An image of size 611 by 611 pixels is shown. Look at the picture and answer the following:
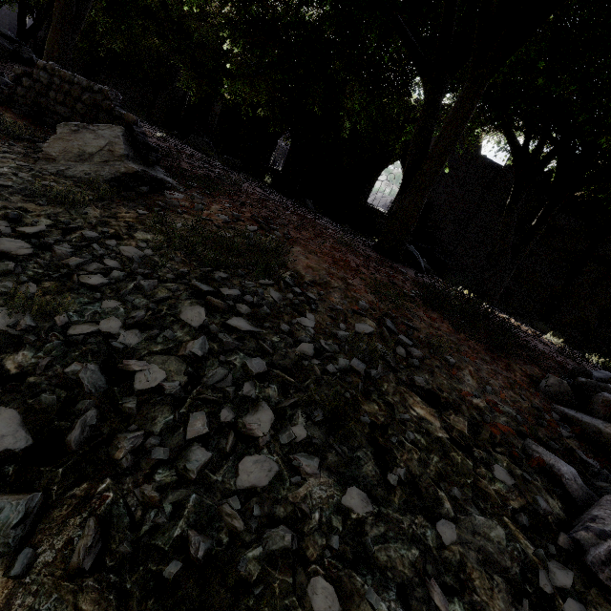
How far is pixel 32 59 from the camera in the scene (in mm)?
10297

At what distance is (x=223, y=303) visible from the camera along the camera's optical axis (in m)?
2.42

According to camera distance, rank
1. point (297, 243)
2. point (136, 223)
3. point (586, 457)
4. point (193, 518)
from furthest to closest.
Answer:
point (297, 243) > point (136, 223) > point (586, 457) > point (193, 518)

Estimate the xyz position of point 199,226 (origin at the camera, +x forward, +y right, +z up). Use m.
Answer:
(3.42, -1.19, 0.88)

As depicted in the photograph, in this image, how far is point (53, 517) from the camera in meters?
1.09

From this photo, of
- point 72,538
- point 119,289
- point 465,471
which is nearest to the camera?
point 72,538

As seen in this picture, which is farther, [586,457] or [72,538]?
[586,457]

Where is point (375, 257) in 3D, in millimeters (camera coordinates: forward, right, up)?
(5207, 1196, 822)

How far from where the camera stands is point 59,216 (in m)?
2.80

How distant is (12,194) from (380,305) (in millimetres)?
3789

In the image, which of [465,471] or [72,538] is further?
[465,471]

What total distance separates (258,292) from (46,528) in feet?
6.64

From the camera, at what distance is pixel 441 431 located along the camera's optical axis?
2.17m

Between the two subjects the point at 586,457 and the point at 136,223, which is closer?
the point at 586,457

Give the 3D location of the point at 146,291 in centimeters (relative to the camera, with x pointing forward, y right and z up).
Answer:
(231, -120, 10)

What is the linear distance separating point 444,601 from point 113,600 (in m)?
1.27

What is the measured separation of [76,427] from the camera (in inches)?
52.1

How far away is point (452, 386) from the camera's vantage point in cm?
269

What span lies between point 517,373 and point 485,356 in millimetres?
362

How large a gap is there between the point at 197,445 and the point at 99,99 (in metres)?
5.54

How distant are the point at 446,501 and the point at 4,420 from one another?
218 cm

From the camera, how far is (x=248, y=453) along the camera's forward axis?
1539 millimetres

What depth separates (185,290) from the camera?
8.17ft
